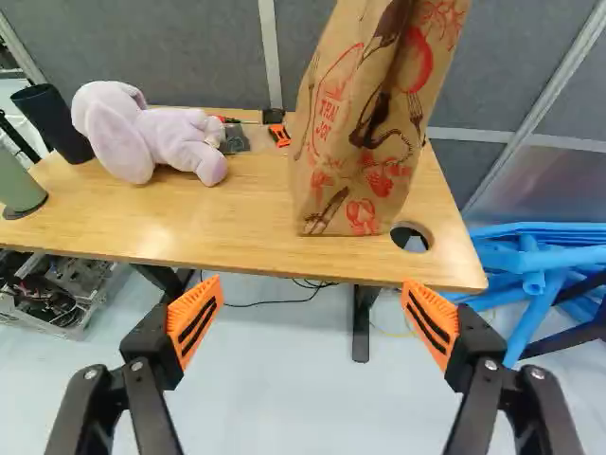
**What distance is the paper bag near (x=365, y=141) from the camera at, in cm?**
30.5

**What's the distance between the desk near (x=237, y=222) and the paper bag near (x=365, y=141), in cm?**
28.4

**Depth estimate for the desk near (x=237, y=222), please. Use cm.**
45.2

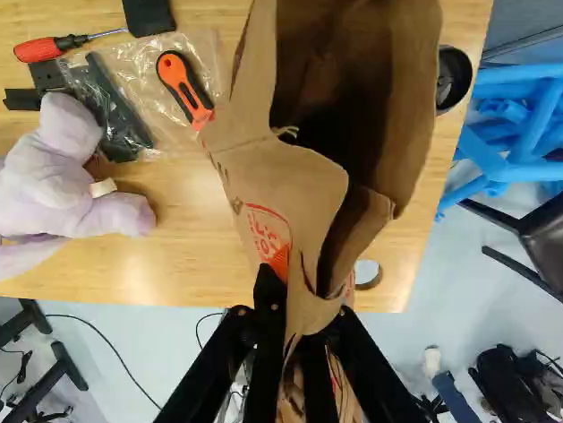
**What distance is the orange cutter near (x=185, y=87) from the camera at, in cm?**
32.2

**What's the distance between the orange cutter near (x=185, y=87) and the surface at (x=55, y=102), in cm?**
17.6

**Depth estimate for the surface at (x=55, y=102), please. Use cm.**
29.9

